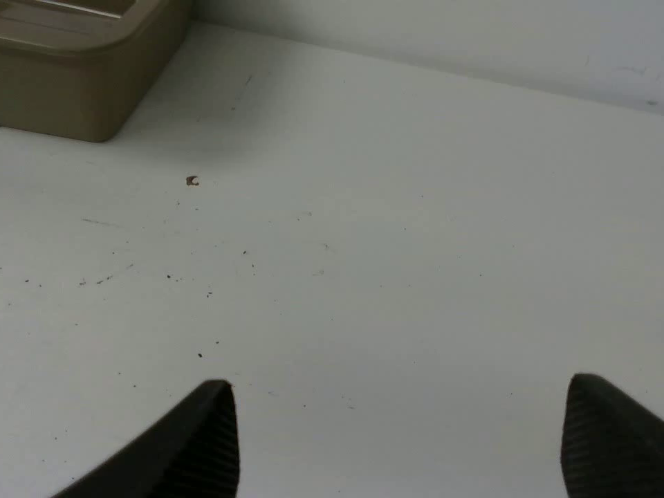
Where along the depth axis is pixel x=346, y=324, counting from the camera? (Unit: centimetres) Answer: Roughly 35.6 centimetres from the viewpoint.
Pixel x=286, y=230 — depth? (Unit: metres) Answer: About 0.404 metres.
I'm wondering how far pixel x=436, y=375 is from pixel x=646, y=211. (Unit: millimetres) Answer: It comes to 235 millimetres.
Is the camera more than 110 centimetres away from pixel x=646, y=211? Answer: No.
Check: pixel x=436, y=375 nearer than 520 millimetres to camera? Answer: Yes.
